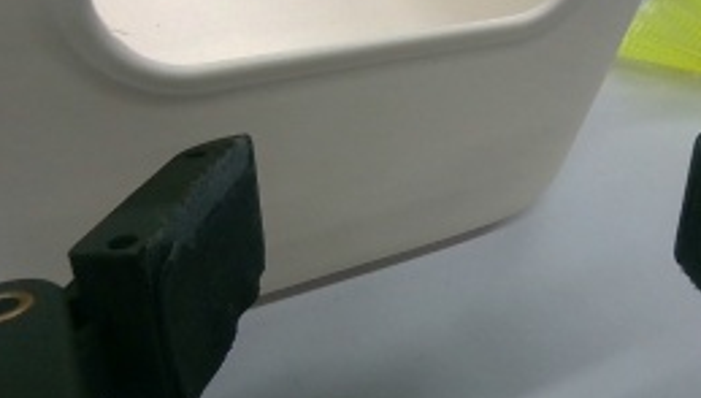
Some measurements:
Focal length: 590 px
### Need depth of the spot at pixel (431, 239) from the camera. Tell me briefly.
In camera coordinates, the spot at pixel (431, 239) has a depth of 7.0 in.

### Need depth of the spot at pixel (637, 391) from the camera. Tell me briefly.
In camera coordinates, the spot at pixel (637, 391) has a depth of 6.0 in.

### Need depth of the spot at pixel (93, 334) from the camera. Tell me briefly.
In camera coordinates, the spot at pixel (93, 334) has a depth of 2.9 in.

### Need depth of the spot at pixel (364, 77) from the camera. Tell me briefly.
In camera coordinates, the spot at pixel (364, 77) has a depth of 4.5 in.

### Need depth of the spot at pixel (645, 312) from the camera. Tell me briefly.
In camera coordinates, the spot at pixel (645, 312) has a depth of 6.7 in.

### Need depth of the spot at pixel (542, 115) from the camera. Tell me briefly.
In camera coordinates, the spot at pixel (542, 115) has a depth of 5.8 in.

